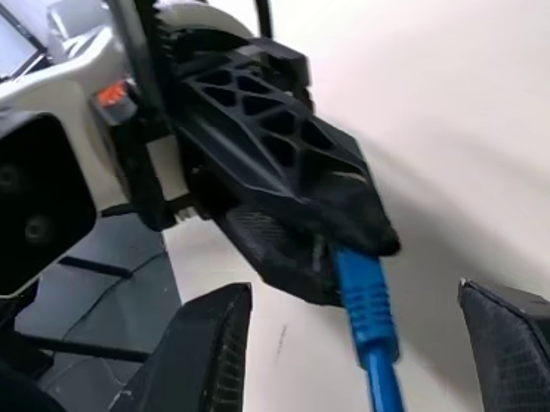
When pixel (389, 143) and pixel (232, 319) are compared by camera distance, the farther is pixel (389, 143).
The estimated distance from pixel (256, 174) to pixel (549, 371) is 2.9in.
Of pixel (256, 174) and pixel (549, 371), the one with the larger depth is pixel (256, 174).
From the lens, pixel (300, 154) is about 4.7in away.
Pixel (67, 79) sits 7.5in from the camera.
